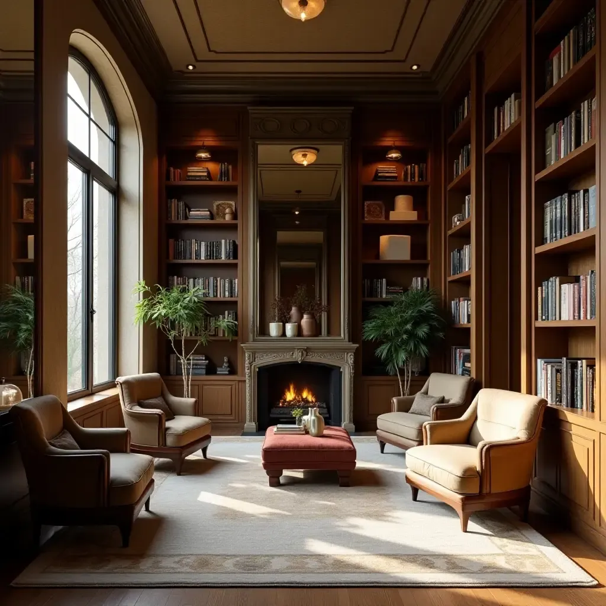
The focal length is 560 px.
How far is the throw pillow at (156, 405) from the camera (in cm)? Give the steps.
Endpoints: (139, 400), (174, 418)
True size ~ 38.8 cm
Size in pixels = sqrt((174 - 139)**2 + (418 - 400)**2) = 39 px
Distance = focal length * true size / size in pixels = 560 * 38.8 / 39 = 557.1 cm
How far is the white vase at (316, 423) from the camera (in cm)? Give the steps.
Endpoints: (315, 407), (315, 436)
True size ~ 26.5 cm
Size in pixels = 436 - 407 = 29 px
Distance = focal length * true size / size in pixels = 560 * 26.5 / 29 = 511.7 cm
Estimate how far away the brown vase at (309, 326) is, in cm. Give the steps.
Endpoints: (308, 313), (308, 337)
True size ~ 31.7 cm
Size in pixels = 337 - 313 = 24 px
Distance = focal length * true size / size in pixels = 560 * 31.7 / 24 = 739.7 cm
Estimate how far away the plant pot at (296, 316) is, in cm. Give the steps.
Endpoints: (295, 305), (295, 323)
True size ~ 24.2 cm
Size in pixels = 323 - 305 = 18 px
Distance = focal length * true size / size in pixels = 560 * 24.2 / 18 = 752.9 cm
